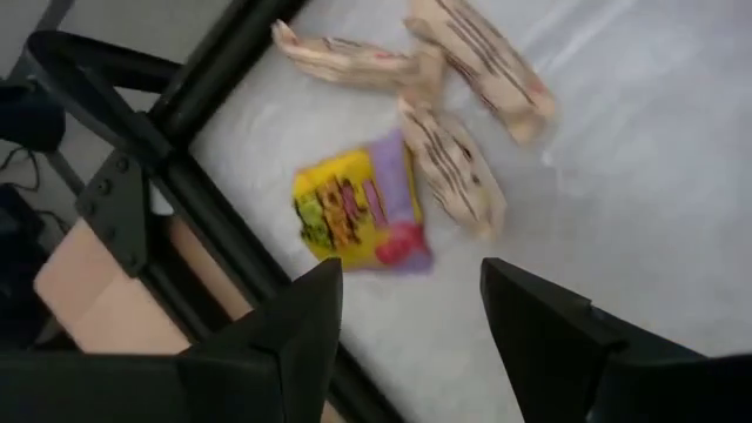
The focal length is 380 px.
Question: Follow the gripper's pointing line: does it get within 0.05 m of the packet near <356, 206>? Answer in JSON.
Answer: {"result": true}

Question: Is the tan sweet near <444, 21> inside 0.2 m of the manipulator's finger tips? Answer in JSON.
Answer: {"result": true}

Question: How far forward must the end effector still travel before its fingertips draw even with the packet near <356, 206>, in m? Answer in JSON.
Answer: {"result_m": 0.072}

